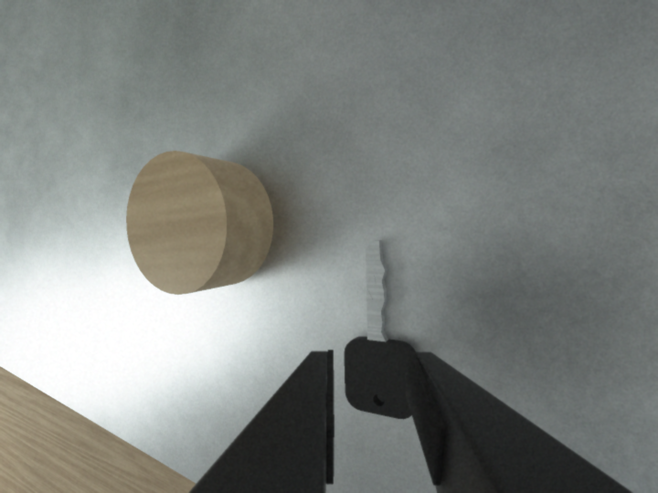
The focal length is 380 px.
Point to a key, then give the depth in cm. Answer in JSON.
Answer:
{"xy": [376, 352], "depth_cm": 12.5}

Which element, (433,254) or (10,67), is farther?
(10,67)

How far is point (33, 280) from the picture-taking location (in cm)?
23.1

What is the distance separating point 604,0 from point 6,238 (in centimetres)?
32.0

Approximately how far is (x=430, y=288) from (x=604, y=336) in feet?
0.15

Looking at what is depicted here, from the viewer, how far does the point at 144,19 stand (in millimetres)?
173

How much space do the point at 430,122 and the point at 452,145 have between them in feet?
0.03

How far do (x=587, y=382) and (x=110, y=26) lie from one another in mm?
243

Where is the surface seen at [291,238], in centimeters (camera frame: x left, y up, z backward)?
(1.4, 0.3, -14.2)

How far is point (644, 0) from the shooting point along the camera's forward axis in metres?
0.09

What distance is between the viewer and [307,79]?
0.445 feet

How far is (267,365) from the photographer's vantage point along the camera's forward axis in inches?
5.94

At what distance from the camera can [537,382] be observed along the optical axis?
107mm

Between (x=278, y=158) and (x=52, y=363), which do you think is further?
(x=52, y=363)

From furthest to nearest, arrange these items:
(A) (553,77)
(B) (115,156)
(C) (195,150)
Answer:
1. (B) (115,156)
2. (C) (195,150)
3. (A) (553,77)

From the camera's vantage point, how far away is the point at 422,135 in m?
0.12

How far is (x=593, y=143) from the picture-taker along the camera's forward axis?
98mm

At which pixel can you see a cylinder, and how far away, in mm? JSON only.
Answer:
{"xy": [197, 223], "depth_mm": 129}

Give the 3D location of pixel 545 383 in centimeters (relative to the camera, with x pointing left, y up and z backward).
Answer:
(-6.1, -3.9, -10.6)
